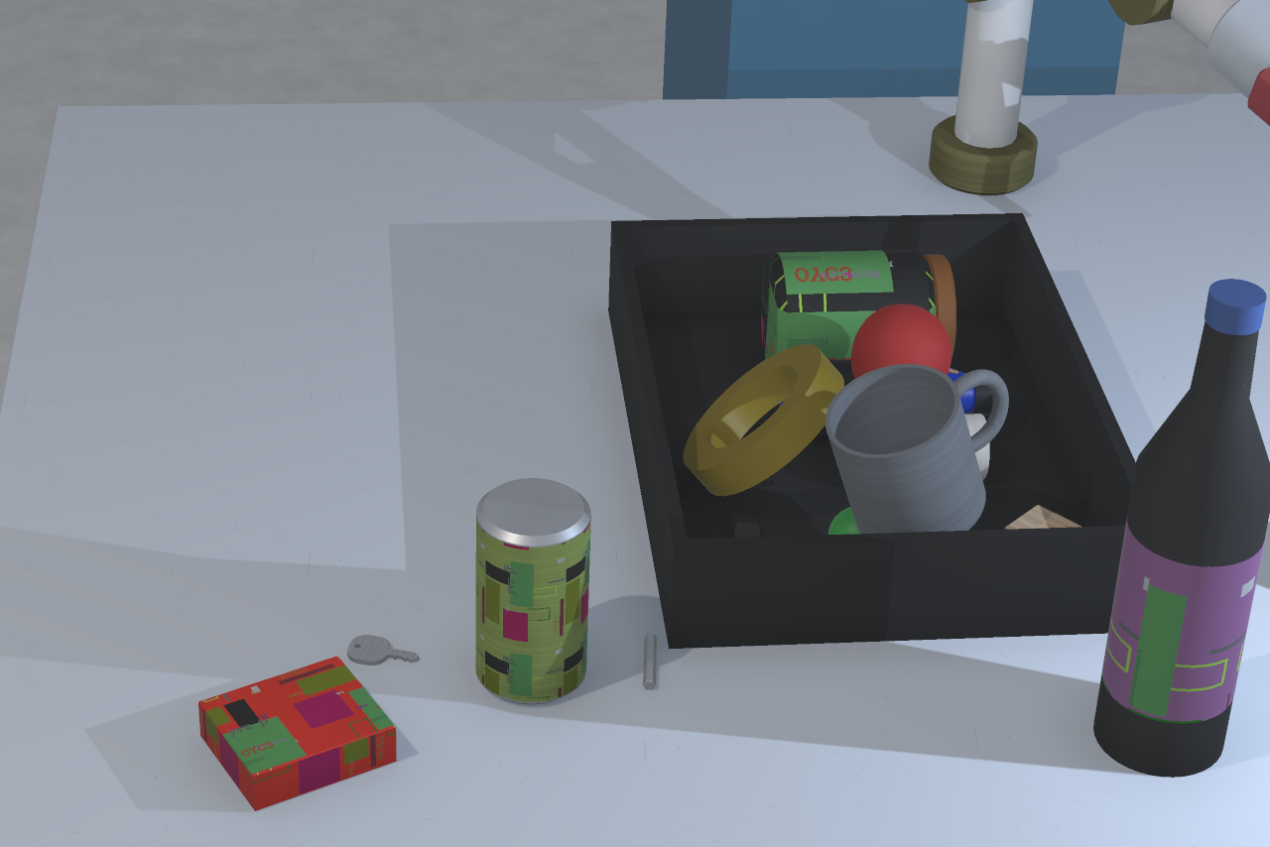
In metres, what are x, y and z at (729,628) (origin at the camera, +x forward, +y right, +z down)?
(1.646, 0.057, 0.124)

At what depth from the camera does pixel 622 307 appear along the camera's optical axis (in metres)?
1.877

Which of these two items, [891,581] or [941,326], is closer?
[891,581]

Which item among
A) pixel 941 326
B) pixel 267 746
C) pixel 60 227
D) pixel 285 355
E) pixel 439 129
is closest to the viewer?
pixel 267 746

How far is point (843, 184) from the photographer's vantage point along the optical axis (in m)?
2.158

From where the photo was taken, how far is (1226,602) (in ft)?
4.920

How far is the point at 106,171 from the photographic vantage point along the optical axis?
7.007ft

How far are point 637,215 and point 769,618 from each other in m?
0.544

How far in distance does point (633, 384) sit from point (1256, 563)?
47.8cm

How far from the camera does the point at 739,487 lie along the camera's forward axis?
5.682 ft

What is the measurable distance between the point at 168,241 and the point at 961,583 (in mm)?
719

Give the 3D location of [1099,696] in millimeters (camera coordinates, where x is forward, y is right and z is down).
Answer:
(1582, 271, 159)

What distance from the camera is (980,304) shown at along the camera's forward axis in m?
2.000

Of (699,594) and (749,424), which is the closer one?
(699,594)

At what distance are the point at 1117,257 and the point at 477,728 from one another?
29.16 inches

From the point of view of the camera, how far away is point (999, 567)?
164.1cm

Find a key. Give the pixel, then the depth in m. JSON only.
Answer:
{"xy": [376, 651], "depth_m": 1.633}

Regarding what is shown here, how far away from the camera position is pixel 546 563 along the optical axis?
1541mm
